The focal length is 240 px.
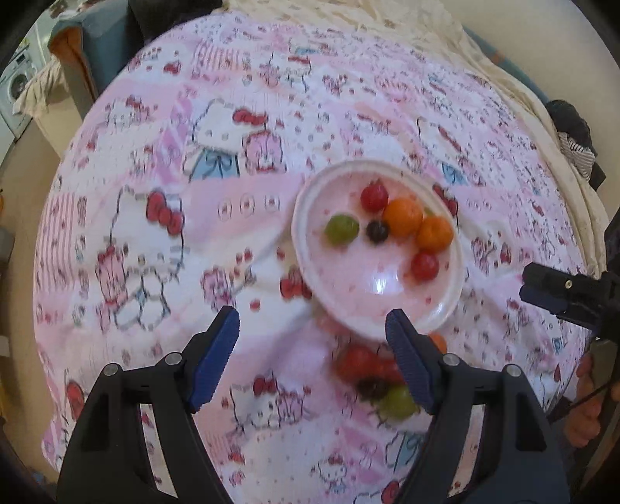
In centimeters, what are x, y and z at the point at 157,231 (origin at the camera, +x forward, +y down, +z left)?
(18.1, -1.6, 13.7)

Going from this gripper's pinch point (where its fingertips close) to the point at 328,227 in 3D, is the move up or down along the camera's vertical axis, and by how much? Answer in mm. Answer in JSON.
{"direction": "up", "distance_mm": 55}

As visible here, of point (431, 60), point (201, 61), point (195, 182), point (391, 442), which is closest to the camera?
point (391, 442)

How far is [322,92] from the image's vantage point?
31.4 centimetres

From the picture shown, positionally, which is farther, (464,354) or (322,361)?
(464,354)

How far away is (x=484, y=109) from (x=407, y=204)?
0.575 m

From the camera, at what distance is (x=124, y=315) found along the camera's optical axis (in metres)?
0.148

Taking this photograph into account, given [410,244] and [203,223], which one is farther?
[410,244]

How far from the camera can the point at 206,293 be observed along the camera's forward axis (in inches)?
7.09

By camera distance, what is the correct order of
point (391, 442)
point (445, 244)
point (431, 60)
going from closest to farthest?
1. point (391, 442)
2. point (445, 244)
3. point (431, 60)

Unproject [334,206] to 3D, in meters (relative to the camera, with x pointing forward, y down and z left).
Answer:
(0.247, -0.045, -0.024)

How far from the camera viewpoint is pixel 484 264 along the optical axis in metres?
0.265

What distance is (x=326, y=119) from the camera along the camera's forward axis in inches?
11.03

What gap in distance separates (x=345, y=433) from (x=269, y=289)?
14.5cm

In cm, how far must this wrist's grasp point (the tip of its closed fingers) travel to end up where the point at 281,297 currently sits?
6.5

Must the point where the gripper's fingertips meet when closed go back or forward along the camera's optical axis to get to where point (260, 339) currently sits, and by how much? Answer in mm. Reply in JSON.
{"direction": "forward", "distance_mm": 38}

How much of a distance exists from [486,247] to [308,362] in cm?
27.9

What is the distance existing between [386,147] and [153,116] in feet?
0.970

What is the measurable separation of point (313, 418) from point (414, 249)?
203mm

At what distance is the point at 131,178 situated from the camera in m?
0.175

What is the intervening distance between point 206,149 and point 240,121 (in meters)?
0.061

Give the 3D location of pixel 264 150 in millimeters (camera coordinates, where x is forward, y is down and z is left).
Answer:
(232, -103, 49)

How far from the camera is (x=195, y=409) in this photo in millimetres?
57

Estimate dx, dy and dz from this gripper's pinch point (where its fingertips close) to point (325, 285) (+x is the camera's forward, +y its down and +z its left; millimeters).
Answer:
(71, -3, -12)

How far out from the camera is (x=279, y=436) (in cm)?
14.8

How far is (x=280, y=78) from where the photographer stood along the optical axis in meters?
0.300
